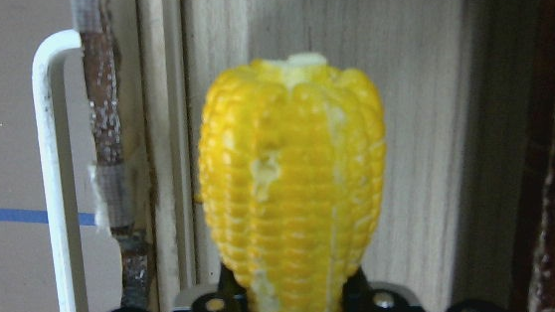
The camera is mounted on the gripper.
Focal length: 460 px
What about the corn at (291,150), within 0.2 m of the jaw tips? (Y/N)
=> Y
